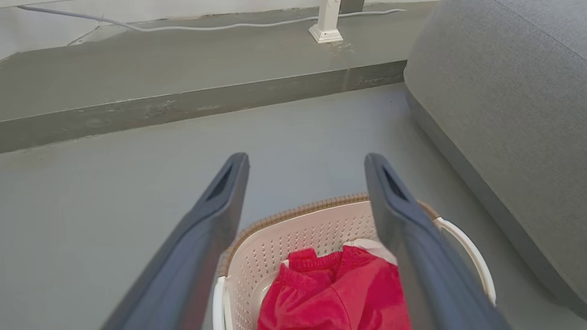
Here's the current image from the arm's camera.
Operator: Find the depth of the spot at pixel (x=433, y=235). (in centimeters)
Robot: 7.0 cm, roughly.
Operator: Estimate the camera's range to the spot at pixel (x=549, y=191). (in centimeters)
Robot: Maybe 36.4 cm.
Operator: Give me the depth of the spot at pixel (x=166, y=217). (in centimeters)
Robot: About 50.7 cm.
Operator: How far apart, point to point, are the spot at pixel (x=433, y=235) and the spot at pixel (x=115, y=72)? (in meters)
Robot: I'd say 0.713 m.
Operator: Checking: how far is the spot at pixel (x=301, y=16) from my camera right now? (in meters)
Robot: I'd say 0.818 m.
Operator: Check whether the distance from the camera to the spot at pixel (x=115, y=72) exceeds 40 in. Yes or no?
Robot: no
